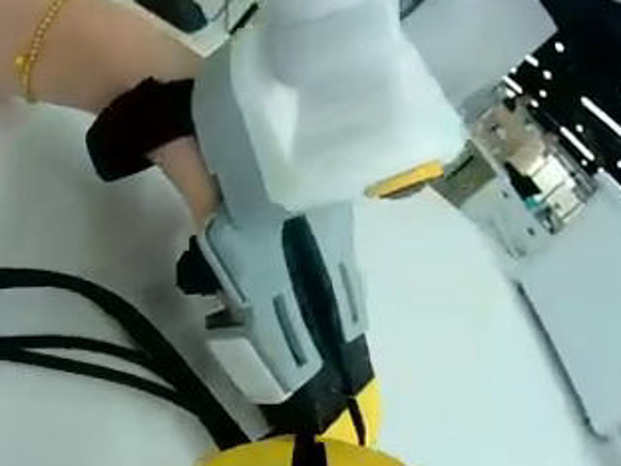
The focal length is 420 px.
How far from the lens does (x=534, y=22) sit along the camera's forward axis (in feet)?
13.834

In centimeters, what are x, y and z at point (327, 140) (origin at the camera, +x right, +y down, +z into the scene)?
(0.5, -2.5, 11.1)

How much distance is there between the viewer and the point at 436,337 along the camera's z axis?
0.348m

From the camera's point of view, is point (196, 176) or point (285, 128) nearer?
point (285, 128)

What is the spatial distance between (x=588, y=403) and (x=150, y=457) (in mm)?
675

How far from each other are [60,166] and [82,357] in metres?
0.103

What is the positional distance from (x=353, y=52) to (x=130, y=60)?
3.93 inches

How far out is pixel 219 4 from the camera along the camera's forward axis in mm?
1645

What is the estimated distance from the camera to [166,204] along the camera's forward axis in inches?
8.94

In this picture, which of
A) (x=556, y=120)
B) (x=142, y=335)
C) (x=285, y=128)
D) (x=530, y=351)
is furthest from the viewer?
(x=556, y=120)

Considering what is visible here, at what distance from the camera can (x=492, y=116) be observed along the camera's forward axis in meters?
4.223

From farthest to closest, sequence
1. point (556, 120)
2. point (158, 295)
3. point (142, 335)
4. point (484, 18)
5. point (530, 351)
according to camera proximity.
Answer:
1. point (556, 120)
2. point (484, 18)
3. point (530, 351)
4. point (158, 295)
5. point (142, 335)

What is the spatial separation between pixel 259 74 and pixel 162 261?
11.8 cm

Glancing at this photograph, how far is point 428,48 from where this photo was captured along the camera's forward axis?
453.1cm

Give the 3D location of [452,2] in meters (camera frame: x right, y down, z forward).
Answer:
(1.710, -2.806, 4.378)

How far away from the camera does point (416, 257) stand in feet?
1.454

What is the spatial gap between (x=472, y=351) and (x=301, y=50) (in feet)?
1.188

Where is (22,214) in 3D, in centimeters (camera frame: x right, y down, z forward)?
(-12.6, -0.8, 15.4)

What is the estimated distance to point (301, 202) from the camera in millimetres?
118

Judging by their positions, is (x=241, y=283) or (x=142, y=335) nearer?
(x=241, y=283)

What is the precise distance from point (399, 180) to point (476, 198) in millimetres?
3141

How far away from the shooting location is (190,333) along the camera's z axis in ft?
0.592

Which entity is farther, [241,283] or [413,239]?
[413,239]
